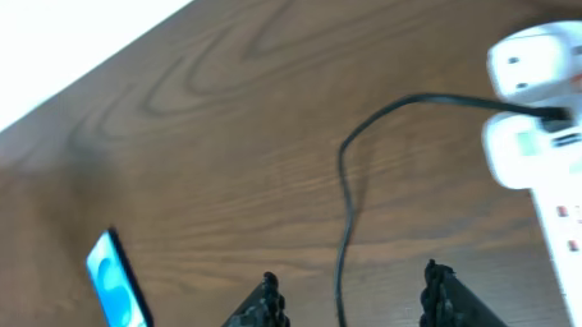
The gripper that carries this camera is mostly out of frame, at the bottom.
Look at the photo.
lateral correction for the white adapter seen at (578, 161) - Right by 13 centimeters.
the white adapter seen at (578, 161) forward distance from tips along the approach axis - 14 centimeters.
